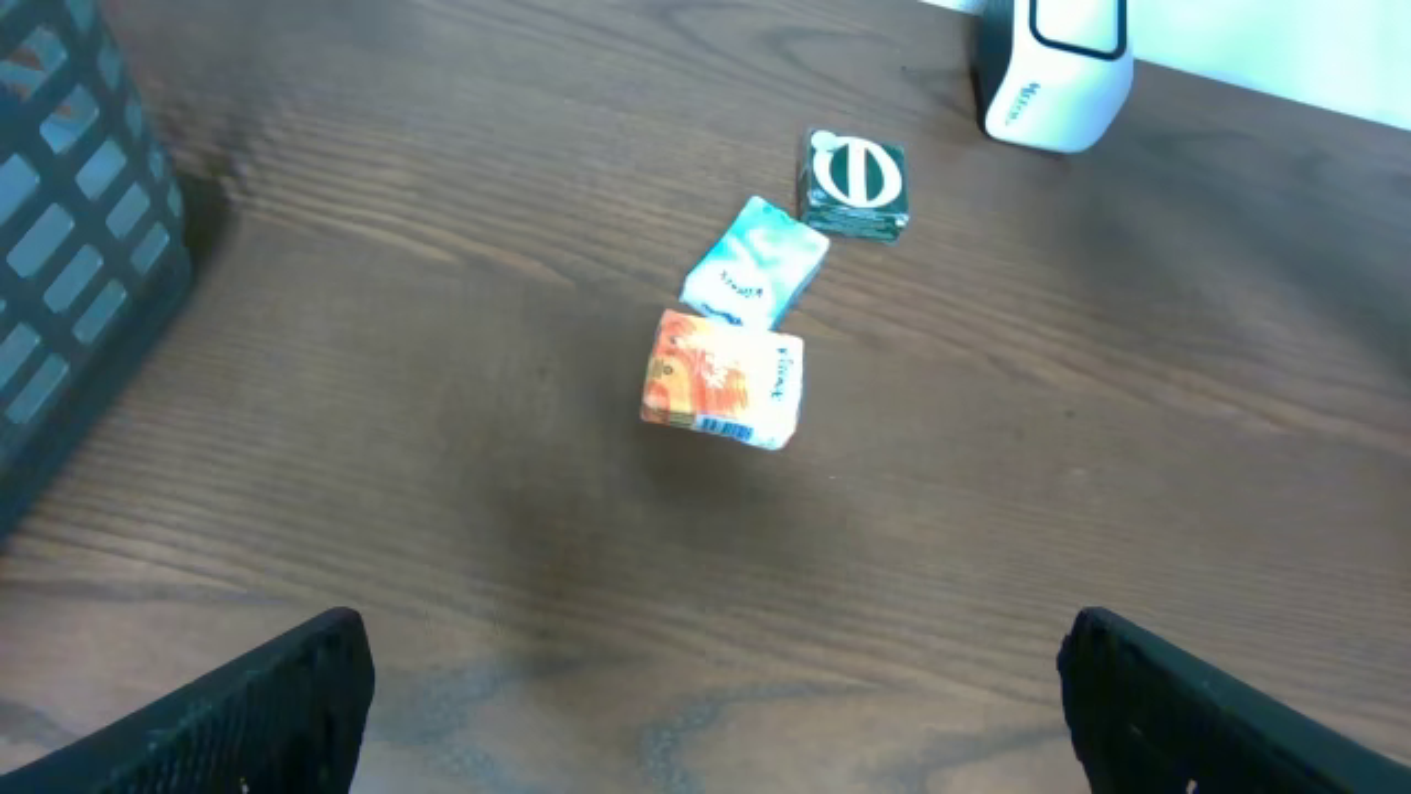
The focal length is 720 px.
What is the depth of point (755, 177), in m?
0.45
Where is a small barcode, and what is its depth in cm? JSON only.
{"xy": [737, 431], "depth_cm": 34.6}
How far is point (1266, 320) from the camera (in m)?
0.48
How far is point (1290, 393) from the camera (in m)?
0.45
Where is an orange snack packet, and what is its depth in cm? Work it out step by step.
Location: (722, 389)
Edges: (648, 364), (802, 397)
Size in the image = sqrt((802 - 648)^2 + (397 - 364)^2) = 157 px
Actual size: about 7.6 cm
Depth = focal length * actual size / size in the image = 720 * 7.6 / 157 = 34.9 cm
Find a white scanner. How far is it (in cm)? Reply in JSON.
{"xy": [1054, 47], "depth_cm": 46.4}
